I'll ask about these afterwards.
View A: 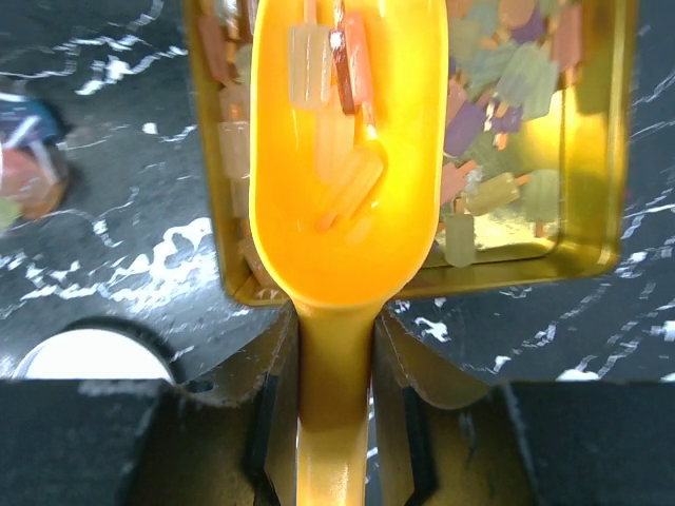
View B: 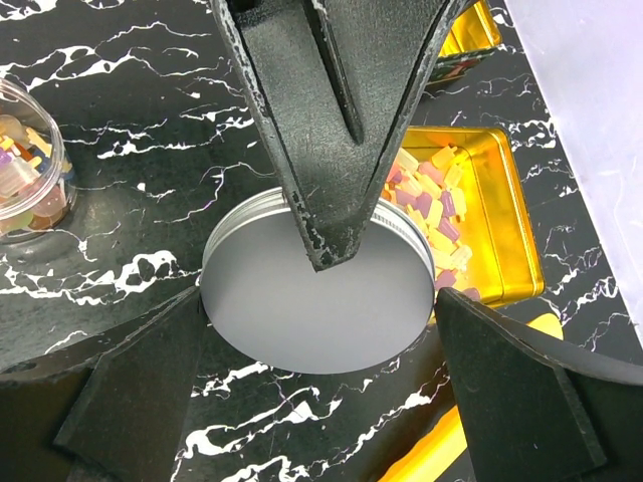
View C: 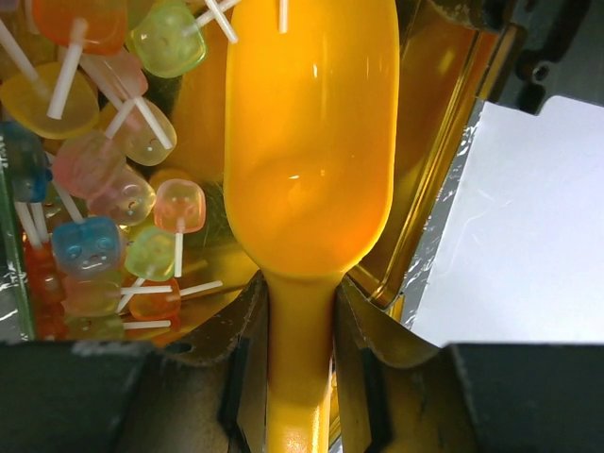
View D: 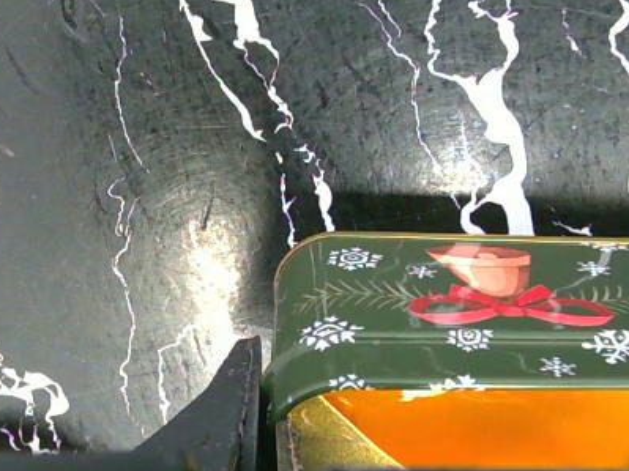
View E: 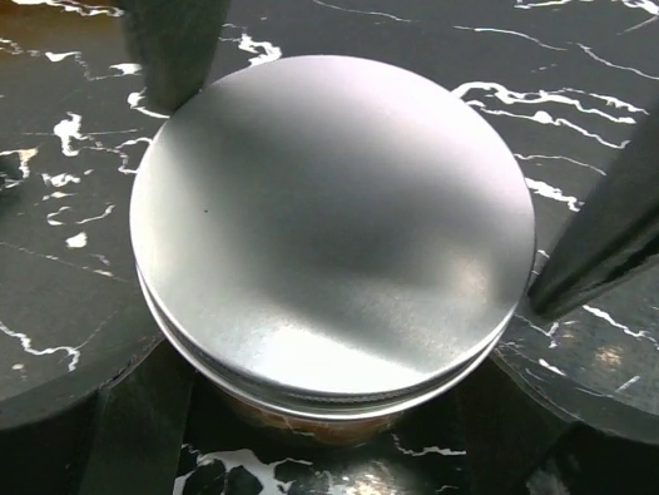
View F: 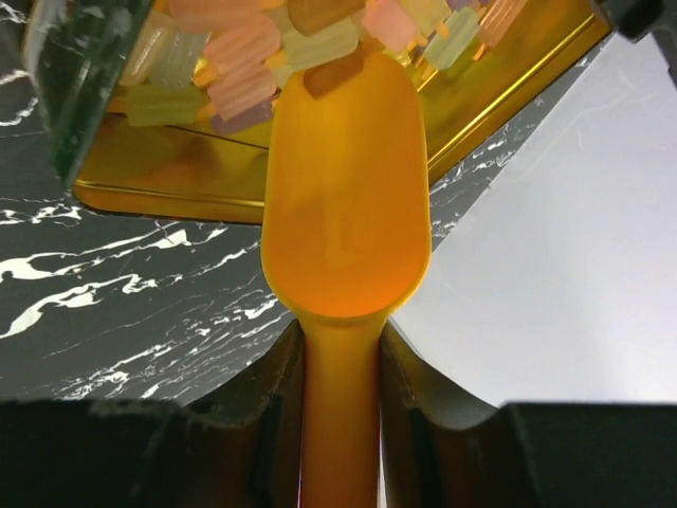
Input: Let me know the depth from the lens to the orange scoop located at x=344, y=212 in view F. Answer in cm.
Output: Roughly 11.5 cm.
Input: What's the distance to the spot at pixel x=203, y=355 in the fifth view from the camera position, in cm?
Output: Roughly 8.4 cm.
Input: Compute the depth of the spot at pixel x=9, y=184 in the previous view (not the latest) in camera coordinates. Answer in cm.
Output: Its depth is about 18.5 cm.
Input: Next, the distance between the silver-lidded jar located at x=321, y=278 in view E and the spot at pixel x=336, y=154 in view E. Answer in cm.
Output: My estimate is 2.9 cm.
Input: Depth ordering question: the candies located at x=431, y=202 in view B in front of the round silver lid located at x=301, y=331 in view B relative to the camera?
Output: no
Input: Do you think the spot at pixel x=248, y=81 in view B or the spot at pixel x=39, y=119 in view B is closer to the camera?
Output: Should be the spot at pixel x=248, y=81 in view B.
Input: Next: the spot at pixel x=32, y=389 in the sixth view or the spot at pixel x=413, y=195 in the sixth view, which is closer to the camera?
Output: The spot at pixel x=413, y=195 in the sixth view sits closer.
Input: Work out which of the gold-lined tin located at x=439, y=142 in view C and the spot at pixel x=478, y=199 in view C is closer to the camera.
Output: Pretty sure it's the gold-lined tin located at x=439, y=142 in view C.
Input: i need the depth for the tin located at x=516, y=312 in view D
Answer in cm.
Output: 10.5 cm.
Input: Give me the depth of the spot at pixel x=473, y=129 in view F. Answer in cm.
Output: About 21.2 cm.
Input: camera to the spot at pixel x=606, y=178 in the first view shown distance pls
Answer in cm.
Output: Around 18.1 cm.
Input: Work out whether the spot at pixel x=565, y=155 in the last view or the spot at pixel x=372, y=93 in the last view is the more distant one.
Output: The spot at pixel x=565, y=155 in the last view sits farther back.
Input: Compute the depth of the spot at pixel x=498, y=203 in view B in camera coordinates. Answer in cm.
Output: Estimated at 40.1 cm.
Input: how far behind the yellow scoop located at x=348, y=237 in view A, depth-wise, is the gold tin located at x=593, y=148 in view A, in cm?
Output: It's 6.6 cm farther away.
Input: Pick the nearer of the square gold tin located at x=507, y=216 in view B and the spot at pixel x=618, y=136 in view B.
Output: The square gold tin located at x=507, y=216 in view B is closer.
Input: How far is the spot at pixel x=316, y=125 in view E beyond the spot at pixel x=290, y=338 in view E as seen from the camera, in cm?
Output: Close to 2.4 cm.
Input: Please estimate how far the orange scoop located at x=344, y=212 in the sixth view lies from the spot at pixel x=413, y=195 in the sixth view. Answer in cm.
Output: That's roughly 2.0 cm.
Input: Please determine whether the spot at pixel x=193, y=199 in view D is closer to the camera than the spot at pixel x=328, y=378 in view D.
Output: no
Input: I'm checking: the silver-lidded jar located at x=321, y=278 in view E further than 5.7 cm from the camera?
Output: yes
